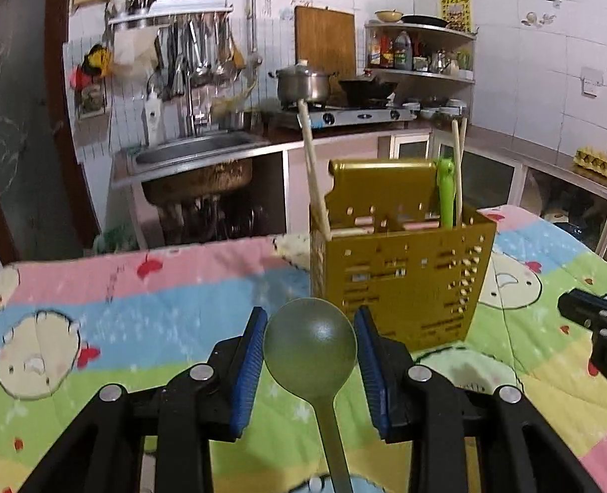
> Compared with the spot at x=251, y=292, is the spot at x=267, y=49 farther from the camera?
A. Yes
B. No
A
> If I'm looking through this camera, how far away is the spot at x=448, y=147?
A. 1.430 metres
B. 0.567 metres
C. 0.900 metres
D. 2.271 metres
A
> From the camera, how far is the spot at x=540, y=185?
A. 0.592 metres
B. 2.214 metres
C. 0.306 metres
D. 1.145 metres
D
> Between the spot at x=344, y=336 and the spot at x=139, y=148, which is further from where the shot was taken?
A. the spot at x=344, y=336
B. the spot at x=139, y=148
B
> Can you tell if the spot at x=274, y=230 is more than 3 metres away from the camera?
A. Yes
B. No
B
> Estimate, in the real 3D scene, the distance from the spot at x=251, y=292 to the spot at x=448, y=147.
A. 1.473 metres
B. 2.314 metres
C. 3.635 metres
A
